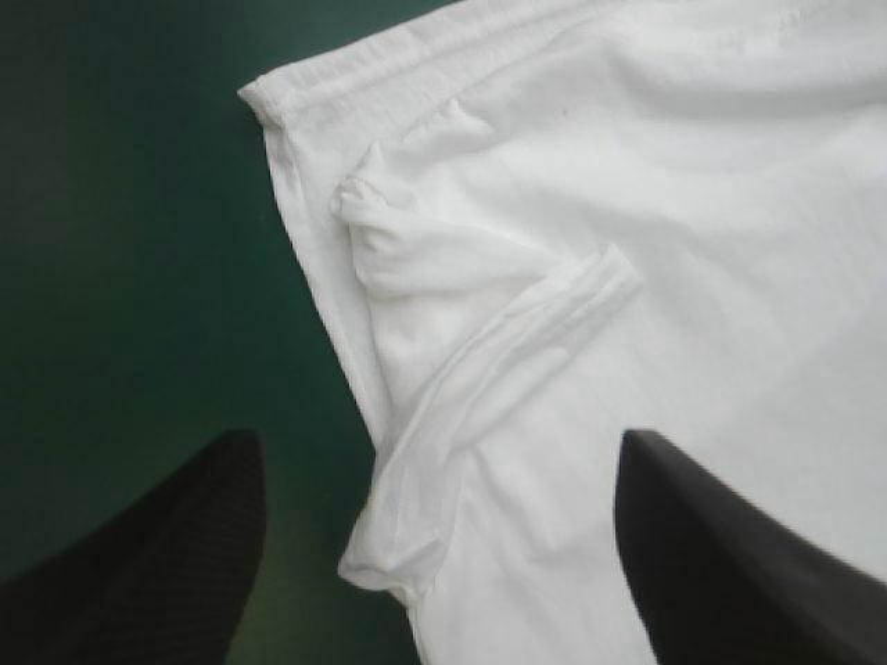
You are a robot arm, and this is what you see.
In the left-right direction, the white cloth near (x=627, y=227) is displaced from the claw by 0.084 metres right.
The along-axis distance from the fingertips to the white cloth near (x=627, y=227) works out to 0.195 metres.
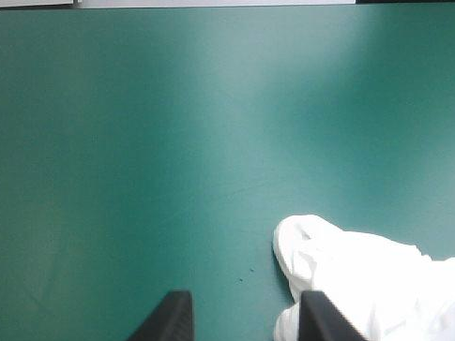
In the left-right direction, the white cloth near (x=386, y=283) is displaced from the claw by 0.118 metres right.
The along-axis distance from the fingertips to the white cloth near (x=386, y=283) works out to 0.235 metres.
